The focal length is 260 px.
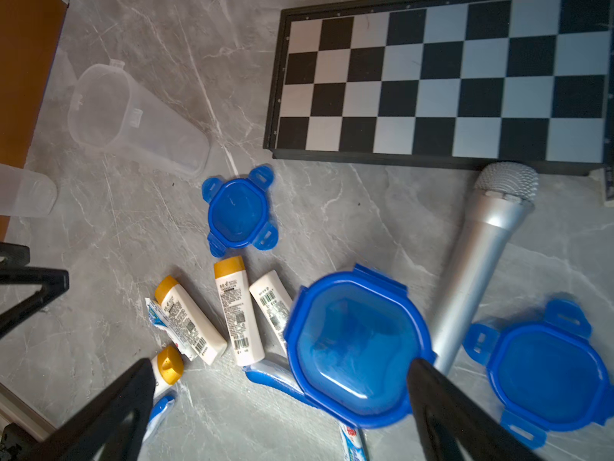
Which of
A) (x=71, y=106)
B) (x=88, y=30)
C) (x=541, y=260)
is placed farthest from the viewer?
(x=88, y=30)

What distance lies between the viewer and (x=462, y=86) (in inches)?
10.27

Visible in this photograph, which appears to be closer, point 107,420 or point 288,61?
point 107,420

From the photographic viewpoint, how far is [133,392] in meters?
0.078

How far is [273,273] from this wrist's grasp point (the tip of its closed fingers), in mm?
213

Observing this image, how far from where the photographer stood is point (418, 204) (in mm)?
299

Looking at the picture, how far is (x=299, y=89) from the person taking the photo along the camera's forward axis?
0.292 m

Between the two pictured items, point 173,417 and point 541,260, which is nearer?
point 541,260

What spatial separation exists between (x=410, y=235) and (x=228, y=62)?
0.324 meters

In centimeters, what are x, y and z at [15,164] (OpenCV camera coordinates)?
(-55.2, -11.5, 42.8)

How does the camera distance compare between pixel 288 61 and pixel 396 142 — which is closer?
pixel 396 142

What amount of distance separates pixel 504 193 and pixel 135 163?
0.462m

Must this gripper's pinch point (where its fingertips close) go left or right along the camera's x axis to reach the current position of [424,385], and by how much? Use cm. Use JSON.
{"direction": "right", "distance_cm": 4.8}

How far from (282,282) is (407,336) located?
18.8cm

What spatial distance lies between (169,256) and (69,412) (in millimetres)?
293

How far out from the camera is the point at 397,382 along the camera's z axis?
157mm

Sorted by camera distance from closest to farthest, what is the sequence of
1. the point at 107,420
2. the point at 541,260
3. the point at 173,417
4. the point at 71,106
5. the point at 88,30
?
the point at 107,420, the point at 71,106, the point at 541,260, the point at 173,417, the point at 88,30

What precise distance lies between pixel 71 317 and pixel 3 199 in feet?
0.640

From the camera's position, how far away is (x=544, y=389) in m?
0.259

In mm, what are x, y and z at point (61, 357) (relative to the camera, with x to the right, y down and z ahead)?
(-400, 194, 383)

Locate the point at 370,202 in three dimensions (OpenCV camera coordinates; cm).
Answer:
(7.2, -3.0, 30.8)

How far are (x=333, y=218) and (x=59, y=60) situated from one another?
22.54 inches

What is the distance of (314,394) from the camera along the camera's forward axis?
16.6 centimetres

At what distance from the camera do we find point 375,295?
16.2cm

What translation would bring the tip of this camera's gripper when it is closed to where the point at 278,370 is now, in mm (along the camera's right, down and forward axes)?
(-26, 105, 210)

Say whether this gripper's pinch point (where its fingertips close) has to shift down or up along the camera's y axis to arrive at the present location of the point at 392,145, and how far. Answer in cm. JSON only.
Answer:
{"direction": "up", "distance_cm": 12.9}

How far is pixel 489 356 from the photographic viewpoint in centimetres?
26.7
